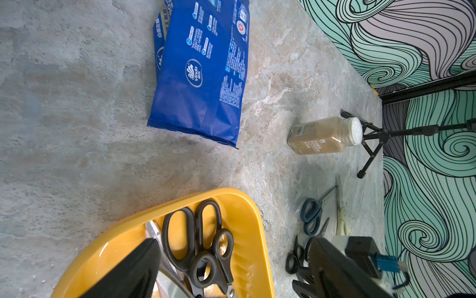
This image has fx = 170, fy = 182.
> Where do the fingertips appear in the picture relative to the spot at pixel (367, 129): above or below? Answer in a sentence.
The fingertips appear below the spot at pixel (367, 129) in the picture.
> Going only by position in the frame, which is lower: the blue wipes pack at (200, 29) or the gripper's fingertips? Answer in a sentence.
In the frame, the gripper's fingertips appear lower than the blue wipes pack at (200, 29).
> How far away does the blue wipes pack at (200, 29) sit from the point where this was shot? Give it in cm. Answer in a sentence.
The blue wipes pack at (200, 29) sits 18.4 centimeters from the camera.
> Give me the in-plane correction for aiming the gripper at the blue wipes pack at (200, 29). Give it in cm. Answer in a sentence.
Aligning the claw with the blue wipes pack at (200, 29) in the gripper frame takes 3.7 centimeters to the left and 11.8 centimeters up.
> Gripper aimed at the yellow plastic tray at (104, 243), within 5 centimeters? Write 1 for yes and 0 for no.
0
